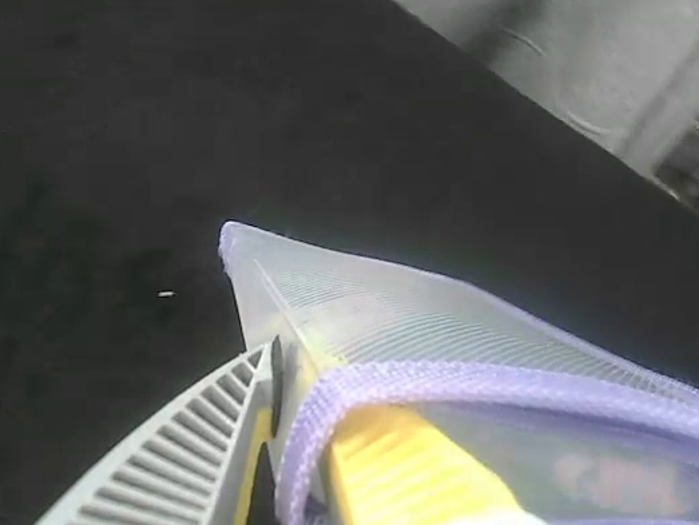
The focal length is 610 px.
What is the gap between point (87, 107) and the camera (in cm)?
33.3

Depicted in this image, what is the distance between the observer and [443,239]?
34.2 cm

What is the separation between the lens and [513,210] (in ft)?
1.18

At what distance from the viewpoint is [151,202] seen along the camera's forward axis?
0.32 meters

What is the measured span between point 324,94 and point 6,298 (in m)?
0.20

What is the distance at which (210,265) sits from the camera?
0.31 metres

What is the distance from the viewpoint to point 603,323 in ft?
1.13

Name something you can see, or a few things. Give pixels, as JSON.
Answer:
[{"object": "clear pouch", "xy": [472, 352]}]

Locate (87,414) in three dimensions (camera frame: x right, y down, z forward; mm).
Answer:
(-119, 69, 276)

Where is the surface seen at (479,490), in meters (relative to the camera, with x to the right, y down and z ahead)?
(0.019, 0.033, 0.088)

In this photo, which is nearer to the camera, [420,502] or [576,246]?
[420,502]

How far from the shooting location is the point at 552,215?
1.196ft

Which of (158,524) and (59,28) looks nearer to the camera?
(158,524)

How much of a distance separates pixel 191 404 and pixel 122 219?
226mm

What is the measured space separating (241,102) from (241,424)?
0.28m

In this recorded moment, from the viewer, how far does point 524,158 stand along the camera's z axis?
1.236ft

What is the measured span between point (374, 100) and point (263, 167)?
0.08 metres
